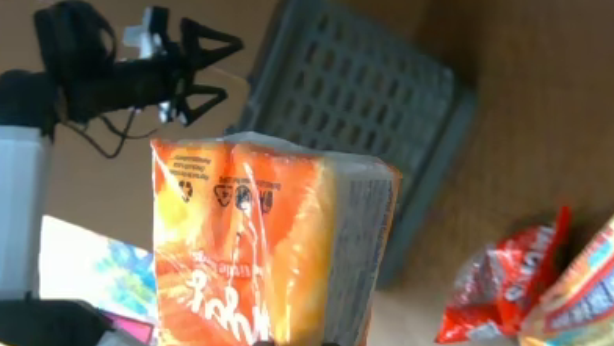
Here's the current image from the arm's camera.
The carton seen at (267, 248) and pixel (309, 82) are 54.7 cm apart.
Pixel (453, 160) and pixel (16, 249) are 53.6 cm apart.
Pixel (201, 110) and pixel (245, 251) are 61.7 cm apart.
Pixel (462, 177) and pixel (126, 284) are 228.2 cm apart.
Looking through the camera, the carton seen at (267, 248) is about 9.2 cm away.
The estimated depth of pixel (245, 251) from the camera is 9.8 cm.
